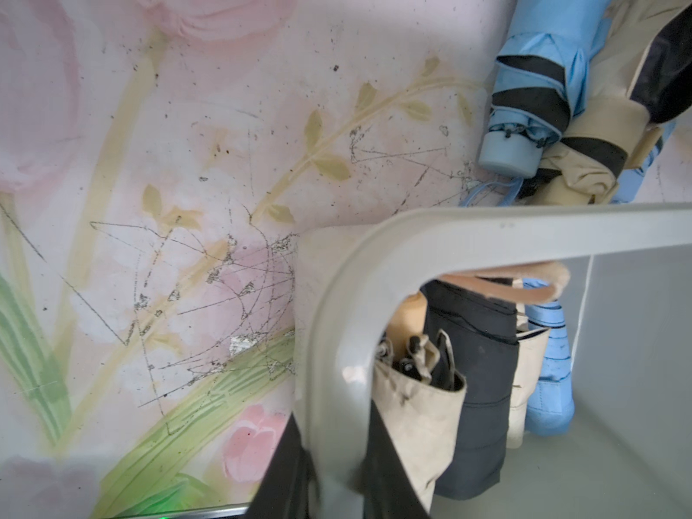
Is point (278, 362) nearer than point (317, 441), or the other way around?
point (317, 441)

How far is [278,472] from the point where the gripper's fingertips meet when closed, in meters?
0.039

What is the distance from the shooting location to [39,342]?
177mm

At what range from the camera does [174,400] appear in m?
0.212

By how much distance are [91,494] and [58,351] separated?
0.108 m

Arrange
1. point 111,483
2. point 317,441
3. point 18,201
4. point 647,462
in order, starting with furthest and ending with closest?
point 647,462, point 111,483, point 18,201, point 317,441

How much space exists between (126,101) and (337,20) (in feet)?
0.468

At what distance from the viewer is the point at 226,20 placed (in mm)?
173

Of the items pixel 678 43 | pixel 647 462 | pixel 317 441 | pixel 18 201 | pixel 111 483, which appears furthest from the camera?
pixel 647 462

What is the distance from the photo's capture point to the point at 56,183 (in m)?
0.163

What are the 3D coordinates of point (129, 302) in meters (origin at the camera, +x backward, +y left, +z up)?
(-0.189, 0.145, -0.027)

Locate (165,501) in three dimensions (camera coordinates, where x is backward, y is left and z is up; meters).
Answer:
(-0.227, 0.142, -0.178)

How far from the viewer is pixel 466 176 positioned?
0.827ft

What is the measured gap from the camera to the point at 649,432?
9.07 inches

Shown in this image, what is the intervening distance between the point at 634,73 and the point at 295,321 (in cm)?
29.3

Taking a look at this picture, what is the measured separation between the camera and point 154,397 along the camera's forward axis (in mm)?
207

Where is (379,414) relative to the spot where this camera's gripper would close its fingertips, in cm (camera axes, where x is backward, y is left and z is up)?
(2.1, -1.2, 1.2)

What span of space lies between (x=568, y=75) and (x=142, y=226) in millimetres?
301

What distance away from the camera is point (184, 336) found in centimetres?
20.5

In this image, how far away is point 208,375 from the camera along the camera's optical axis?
0.217 m

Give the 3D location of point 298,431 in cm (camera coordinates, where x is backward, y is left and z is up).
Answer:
(-6.8, 1.1, -3.7)

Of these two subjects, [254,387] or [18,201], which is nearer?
[18,201]

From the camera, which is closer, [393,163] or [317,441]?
[317,441]

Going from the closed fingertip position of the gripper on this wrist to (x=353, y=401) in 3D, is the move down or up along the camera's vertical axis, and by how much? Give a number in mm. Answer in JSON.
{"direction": "up", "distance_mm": 19}

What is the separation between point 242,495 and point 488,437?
0.670 feet

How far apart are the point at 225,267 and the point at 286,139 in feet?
0.309

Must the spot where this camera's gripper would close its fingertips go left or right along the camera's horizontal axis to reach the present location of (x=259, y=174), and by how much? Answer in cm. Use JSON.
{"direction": "left", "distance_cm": 5.6}
